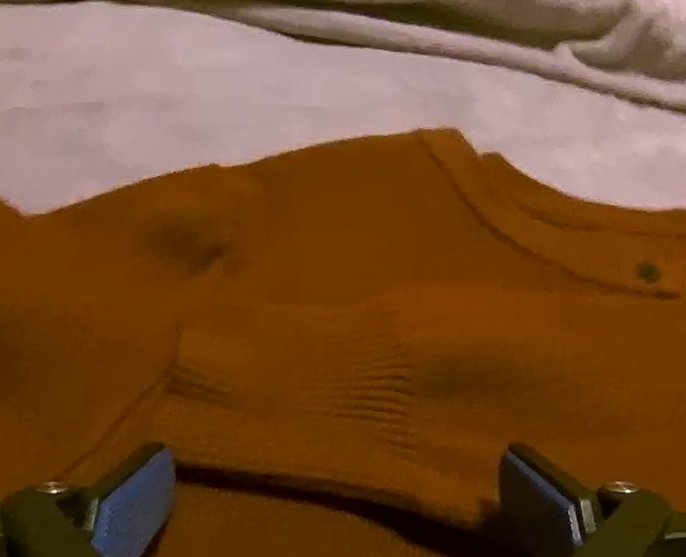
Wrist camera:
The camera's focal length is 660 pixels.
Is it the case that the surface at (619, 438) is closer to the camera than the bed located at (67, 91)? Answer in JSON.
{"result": true}
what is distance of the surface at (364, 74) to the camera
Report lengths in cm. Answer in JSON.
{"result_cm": 41}
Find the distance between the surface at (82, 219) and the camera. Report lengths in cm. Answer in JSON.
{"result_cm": 24}
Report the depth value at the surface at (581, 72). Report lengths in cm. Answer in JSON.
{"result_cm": 47}
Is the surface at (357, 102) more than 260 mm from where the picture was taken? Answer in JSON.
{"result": true}
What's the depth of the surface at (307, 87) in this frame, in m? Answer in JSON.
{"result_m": 0.38}
